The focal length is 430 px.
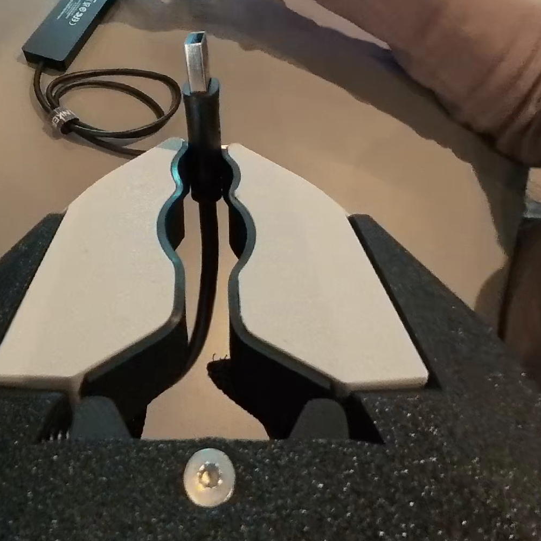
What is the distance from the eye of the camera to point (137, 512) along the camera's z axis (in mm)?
51

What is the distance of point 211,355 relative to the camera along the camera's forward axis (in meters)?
0.25

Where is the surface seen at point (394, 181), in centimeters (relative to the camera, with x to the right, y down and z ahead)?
(9.0, -7.2, 33.7)

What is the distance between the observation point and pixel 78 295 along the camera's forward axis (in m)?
0.07

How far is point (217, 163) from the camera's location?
117 millimetres

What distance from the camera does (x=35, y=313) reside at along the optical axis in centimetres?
7.0

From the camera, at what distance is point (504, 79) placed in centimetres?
35.1

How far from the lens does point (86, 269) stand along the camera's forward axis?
78 millimetres

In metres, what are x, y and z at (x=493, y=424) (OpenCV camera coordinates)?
(0.028, 0.018, 0.068)

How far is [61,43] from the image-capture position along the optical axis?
0.854ft

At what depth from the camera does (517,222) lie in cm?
36.7

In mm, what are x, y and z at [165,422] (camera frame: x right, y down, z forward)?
(-56, 72, 233)
